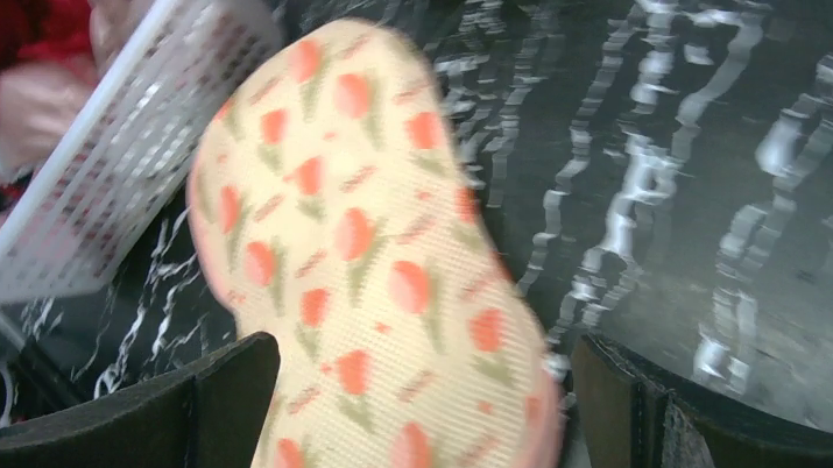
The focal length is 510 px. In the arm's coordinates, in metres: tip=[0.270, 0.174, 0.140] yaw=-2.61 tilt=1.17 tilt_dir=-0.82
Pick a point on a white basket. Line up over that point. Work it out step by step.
White basket: pixel (106, 183)
Spot straight below the gripper: (518, 364)
Error right in the image ≈ -0.283 m
Error up in the image ≈ 0.135 m
Image right, in the arm's axes = (cos(yaw), sin(yaw)) = (cos(-2.61), sin(-2.61)) = (-0.862, -0.507)
Image up, in the arm's axes = (-sin(yaw), cos(yaw)) = (0.507, -0.862)
Move = error right · image right + error up · image up = -0.283 · (-0.862, -0.507) + 0.135 · (0.507, -0.862) = (0.312, 0.027) m
Goal = tip + move = (0.270, 0.174) + (0.312, 0.027) = (0.582, 0.201) m
Distance to move = √(0.312² + 0.027²) = 0.313 m
Already lined up (within 0.02 m)? 0.313 ≥ 0.02, so no
